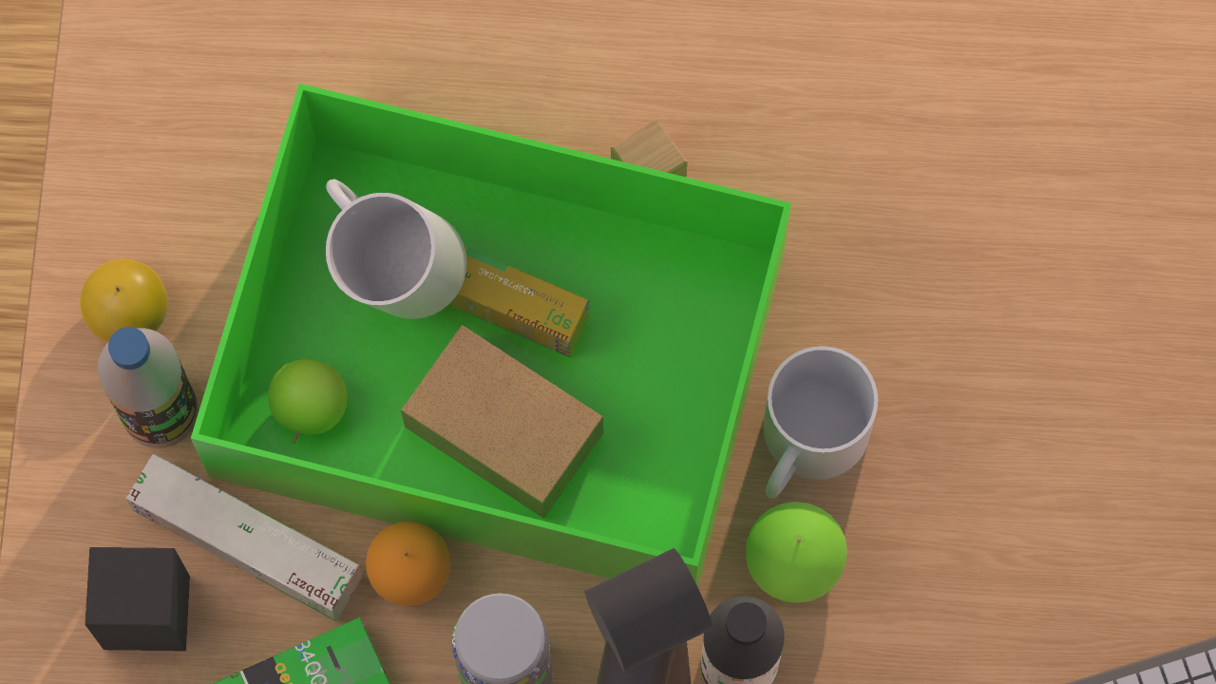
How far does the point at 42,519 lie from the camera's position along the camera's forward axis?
8.841 feet

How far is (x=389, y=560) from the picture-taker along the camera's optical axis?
2.623 metres

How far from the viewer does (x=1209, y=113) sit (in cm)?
278.9

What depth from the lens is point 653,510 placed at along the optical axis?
2.692 meters

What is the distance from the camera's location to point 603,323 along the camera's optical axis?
2737 millimetres

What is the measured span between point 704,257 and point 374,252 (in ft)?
0.884

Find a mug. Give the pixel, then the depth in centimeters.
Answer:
[818, 415], 271.3 centimeters

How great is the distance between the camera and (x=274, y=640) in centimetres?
266.6

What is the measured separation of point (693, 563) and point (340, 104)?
467 millimetres

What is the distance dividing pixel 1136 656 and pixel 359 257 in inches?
27.16

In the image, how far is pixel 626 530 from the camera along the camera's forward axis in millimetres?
2687

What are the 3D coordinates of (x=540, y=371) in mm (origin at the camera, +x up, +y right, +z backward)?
(-24, -55, -2725)

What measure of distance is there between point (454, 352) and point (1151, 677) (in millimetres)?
602

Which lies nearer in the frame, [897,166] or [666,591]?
[666,591]

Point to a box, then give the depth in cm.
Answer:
(137,598), 257.6 cm

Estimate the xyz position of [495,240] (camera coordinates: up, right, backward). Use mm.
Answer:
(82, -92, -2757)

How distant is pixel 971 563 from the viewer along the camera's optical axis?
8.798ft

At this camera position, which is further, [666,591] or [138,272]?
[138,272]
